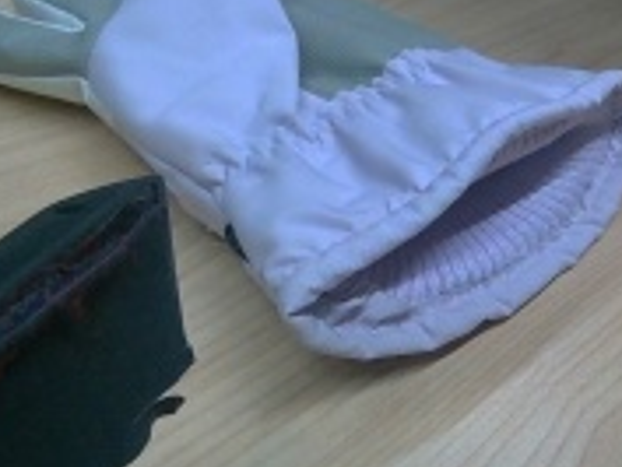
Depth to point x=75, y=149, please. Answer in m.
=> 0.251 m.
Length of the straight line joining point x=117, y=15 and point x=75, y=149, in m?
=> 0.043 m.
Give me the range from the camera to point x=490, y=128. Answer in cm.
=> 16.1 cm.
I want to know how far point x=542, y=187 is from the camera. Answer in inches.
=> 7.3 in.
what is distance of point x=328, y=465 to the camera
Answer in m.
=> 0.149 m.
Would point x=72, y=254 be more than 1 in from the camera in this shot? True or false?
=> True.
